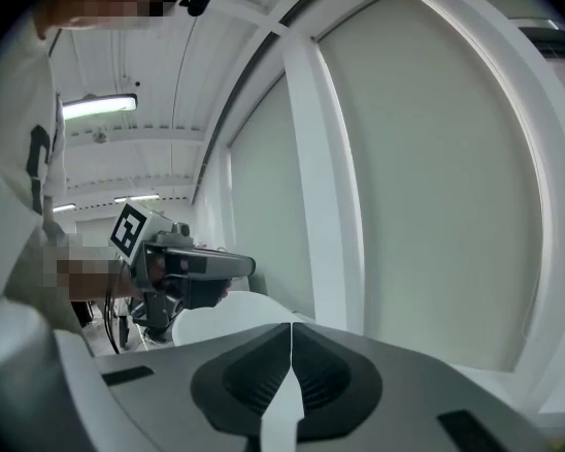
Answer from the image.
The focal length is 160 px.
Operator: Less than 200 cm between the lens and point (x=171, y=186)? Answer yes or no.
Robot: no
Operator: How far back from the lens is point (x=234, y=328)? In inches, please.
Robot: roughly 39 in
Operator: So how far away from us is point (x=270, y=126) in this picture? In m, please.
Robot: roughly 1.31 m
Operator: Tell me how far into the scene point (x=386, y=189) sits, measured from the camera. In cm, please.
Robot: roughly 60 cm
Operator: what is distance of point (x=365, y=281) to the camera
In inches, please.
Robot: roughly 27 in
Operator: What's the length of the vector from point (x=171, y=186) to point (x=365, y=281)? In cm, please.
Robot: roughly 439 cm
